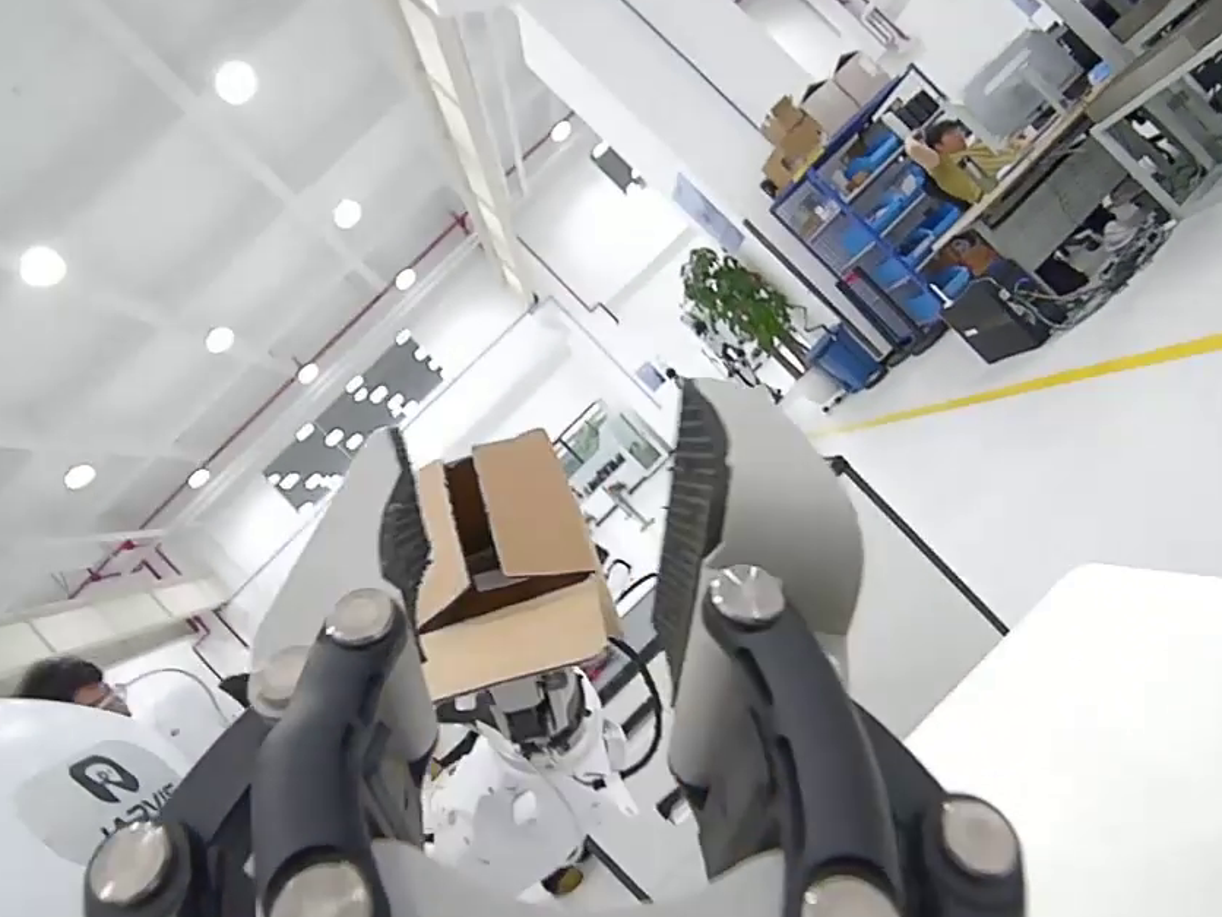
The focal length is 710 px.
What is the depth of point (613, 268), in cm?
712.1
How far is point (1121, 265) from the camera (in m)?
3.392
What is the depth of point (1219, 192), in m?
3.094
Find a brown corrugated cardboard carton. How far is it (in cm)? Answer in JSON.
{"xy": [516, 597], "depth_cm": 28.1}
